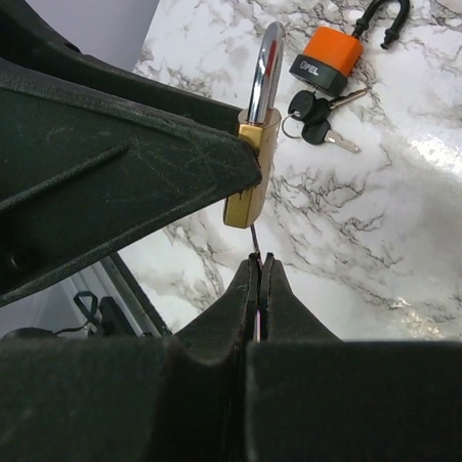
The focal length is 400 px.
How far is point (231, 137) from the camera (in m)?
0.106
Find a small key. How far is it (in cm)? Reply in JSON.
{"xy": [320, 133], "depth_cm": 31.1}
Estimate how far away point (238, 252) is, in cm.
36.1
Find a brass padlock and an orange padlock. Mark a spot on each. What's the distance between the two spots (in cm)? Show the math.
Brass padlock: pixel (260, 119), depth ≈ 11.0 cm
Orange padlock: pixel (331, 54), depth ≈ 29.3 cm
Gap across the image ≈ 10.2 cm
Depth gap = 29.3 − 11.0 = 18.3 cm
Straight-line distance = √(gap across the image² + depth gap²) = √(10.2² + 18.3²) = 21.0 cm
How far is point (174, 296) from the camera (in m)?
0.414
